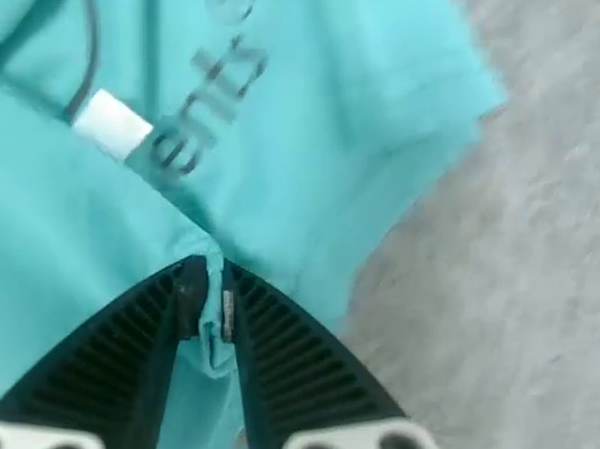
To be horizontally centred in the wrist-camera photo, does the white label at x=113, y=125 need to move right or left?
right
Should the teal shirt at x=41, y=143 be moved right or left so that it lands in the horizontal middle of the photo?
right
